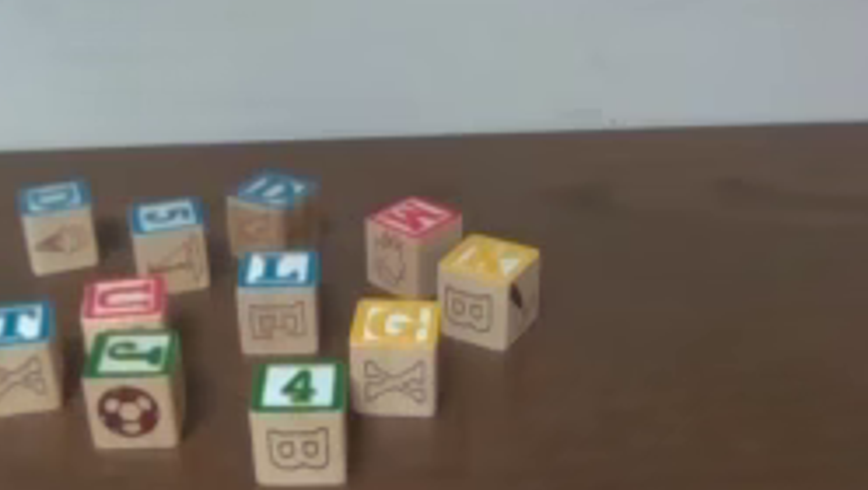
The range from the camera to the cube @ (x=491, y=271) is 42.7 centimetres.
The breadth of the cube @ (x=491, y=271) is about 3.7 centimetres.
